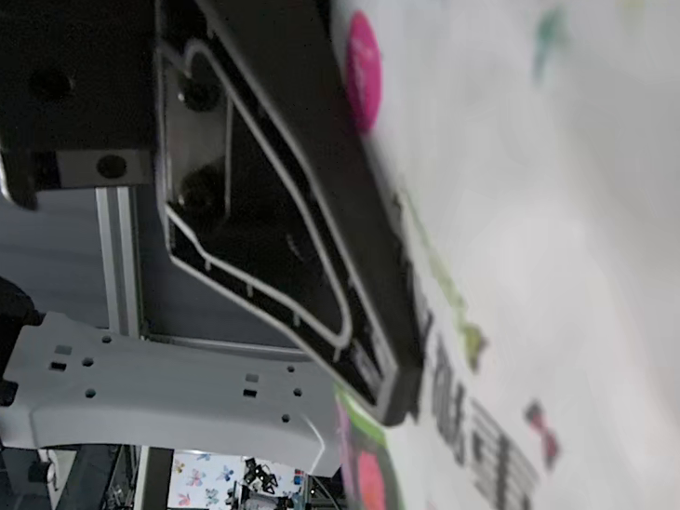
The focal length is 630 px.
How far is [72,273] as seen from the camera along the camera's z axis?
2.633 ft

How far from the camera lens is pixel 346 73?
0.102m

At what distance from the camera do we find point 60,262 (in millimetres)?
798

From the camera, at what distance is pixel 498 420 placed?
0.216ft

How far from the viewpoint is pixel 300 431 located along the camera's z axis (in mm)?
400

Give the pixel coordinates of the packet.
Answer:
(647, 352)

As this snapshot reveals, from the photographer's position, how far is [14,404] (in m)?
0.371

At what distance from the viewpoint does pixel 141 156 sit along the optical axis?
0.143 metres
